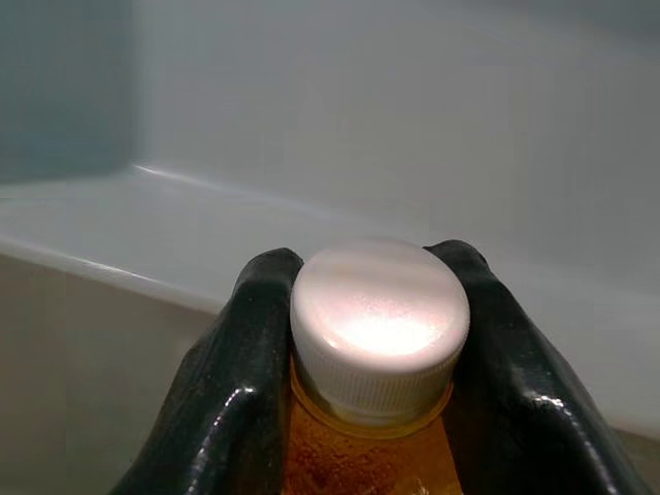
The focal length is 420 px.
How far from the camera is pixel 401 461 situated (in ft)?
0.24

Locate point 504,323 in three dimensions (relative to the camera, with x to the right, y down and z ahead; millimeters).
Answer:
(28, 13, 65)

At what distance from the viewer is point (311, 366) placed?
0.211 feet

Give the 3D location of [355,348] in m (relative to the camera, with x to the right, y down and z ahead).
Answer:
(0.004, 0.015, 0.060)

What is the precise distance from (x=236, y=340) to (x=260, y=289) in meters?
0.01

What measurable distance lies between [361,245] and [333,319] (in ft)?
0.06

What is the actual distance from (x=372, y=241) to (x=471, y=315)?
0.073ft

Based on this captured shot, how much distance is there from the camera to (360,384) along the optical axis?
0.06 m

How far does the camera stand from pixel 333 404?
0.216ft

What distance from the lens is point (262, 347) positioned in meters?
0.06

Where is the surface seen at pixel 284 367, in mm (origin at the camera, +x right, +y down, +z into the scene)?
(-7, 19, 63)

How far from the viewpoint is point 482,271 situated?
7.8cm

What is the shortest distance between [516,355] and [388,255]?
0.03 m

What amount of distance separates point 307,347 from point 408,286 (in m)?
0.02

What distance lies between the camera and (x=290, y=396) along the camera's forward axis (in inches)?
2.70

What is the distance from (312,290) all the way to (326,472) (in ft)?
0.12

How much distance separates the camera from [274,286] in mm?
71

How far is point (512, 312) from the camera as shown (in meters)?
0.07
